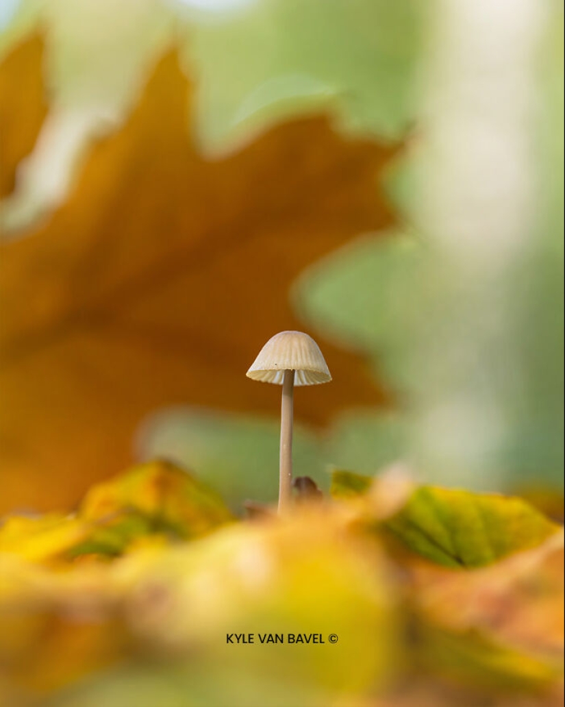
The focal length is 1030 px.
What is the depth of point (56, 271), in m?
0.199
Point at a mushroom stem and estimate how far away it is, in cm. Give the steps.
Pixel: (285, 444)
Opposite edges: (283, 513), (288, 370)
Span in the image = √((288 - 283)² + (513 - 370)²) = 143 px
True span ≈ 2.4 cm
Distance = focal length × true span / span in the image = 1030 × 2.4 / 143 = 17.3 cm
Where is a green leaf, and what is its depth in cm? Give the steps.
Pixel: (466, 526)
Opposite edges: (385, 523), (556, 530)
Span in the image = √((556 - 385)² + (530 - 523)²) = 171 px
True span ≈ 2.9 cm
Distance = focal length × true span / span in the image = 1030 × 2.9 / 171 = 17.5 cm
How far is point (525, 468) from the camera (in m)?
0.218
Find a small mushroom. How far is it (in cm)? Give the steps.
Pixel: (289, 373)
Opposite edges: (282, 512), (292, 331)
Span in the image = √((292 - 282)² + (512 - 331)²) = 181 px
True span ≈ 3.0 cm
Distance = focal length × true span / span in the image = 1030 × 3.0 / 181 = 17.1 cm
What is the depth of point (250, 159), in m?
0.200
